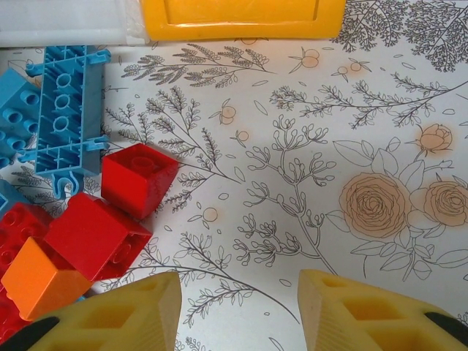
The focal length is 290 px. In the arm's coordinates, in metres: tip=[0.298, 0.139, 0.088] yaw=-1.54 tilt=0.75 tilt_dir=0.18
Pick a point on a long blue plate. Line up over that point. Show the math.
Long blue plate: at (66, 121)
Going straight down, the gripper lands at: (256, 275)
Offset right in the image ~ -0.116 m
Offset up in the image ~ 0.096 m
Image right, in the arm's axes = (cos(yaw), sin(yaw)) = (cos(-1.54), sin(-1.54)) = (0.031, -1.000)
Image up, in the arm's axes = (-sin(yaw), cos(yaw)) = (1.000, 0.031)
Move = offset right * image right + offset up * image up = -0.116 * (0.031, -1.000) + 0.096 * (1.000, 0.031) = (0.092, 0.119) m
New position = tip + move = (0.298, 0.139) + (0.092, 0.119) = (0.390, 0.258) m
Length of the move = sqrt(0.092**2 + 0.119**2) = 0.150 m
Lined up to begin with (within 0.02 m)? 0.150 >= 0.02, so no
